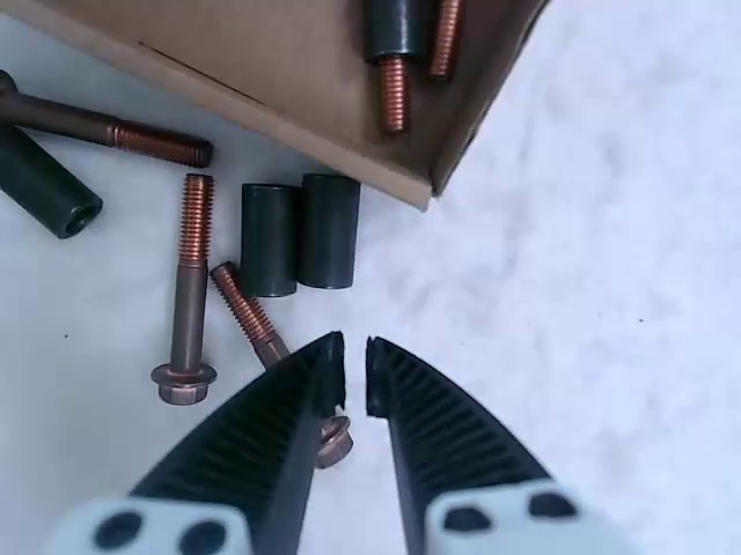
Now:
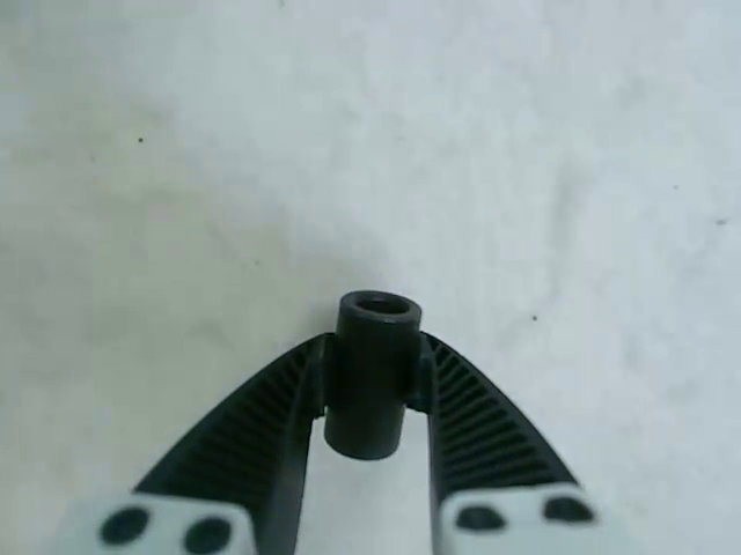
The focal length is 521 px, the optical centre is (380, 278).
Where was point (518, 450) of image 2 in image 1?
on the gripper
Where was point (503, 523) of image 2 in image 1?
on the gripper
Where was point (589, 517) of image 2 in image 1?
on the gripper
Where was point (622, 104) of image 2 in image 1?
out of view
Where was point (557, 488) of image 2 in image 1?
on the gripper
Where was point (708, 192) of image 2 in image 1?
out of view
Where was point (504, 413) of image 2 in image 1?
on the gripper
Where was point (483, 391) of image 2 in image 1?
on the gripper
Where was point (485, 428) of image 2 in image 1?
on the gripper
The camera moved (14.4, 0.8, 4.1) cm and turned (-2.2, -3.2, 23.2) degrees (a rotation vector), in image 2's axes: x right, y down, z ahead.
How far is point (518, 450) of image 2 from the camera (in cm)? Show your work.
Same point in image 1: it moves with the camera, so can't triangulate
Estimated depth ~ 9.1 cm
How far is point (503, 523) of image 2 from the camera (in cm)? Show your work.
Same point in image 1: it moves with the camera, so can't triangulate
Estimated depth ~ 7.5 cm
